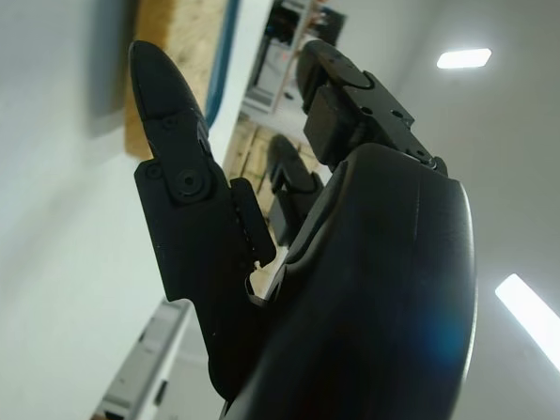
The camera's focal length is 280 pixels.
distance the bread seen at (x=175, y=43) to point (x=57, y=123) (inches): 3
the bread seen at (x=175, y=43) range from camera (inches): 6
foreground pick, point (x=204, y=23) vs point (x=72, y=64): point (x=72, y=64)
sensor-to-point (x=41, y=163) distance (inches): 6
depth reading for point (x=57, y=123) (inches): 6
